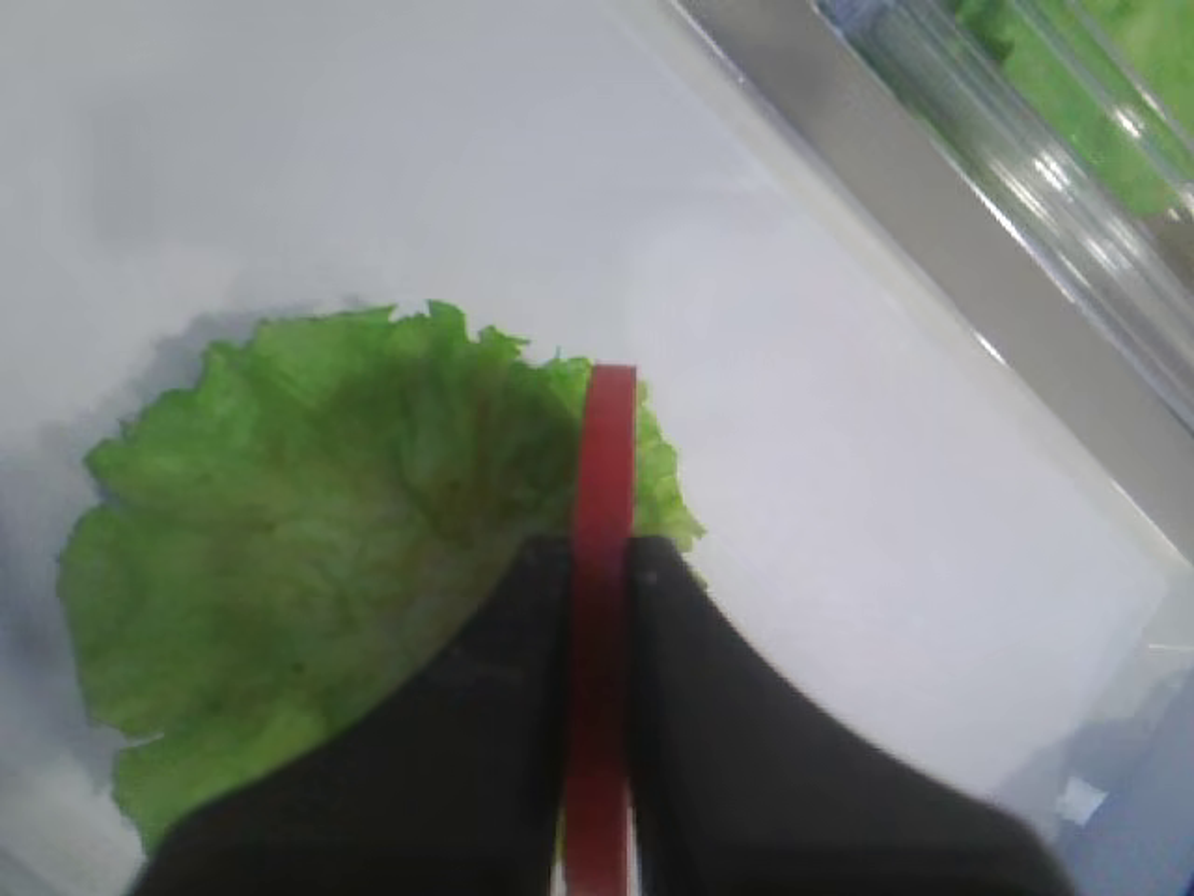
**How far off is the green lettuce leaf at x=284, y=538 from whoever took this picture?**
17.0 cm

